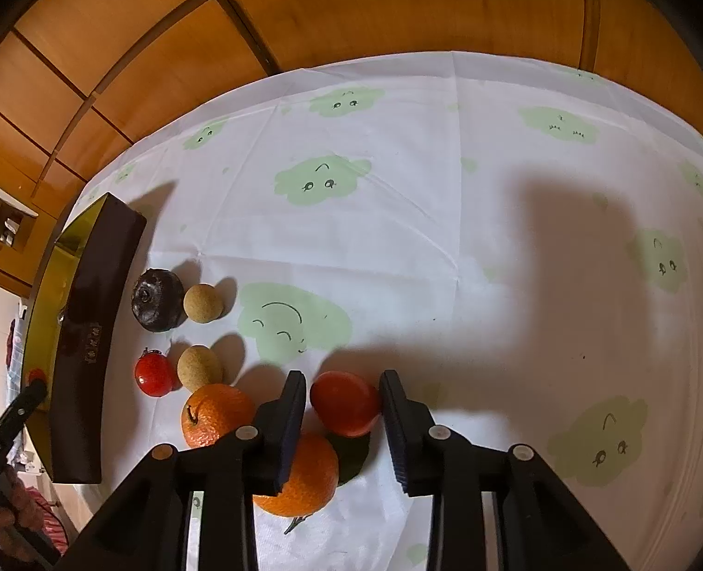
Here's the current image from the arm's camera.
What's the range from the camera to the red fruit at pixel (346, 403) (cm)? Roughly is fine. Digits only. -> 10
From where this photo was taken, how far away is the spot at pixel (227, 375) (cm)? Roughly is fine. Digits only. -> 14
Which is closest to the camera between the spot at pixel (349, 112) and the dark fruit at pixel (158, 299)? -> dark fruit at pixel (158, 299)
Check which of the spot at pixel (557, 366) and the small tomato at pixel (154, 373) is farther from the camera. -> small tomato at pixel (154, 373)
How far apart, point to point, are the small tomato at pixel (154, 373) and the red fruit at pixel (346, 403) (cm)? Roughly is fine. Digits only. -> 12
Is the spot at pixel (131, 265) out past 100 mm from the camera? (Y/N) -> Y
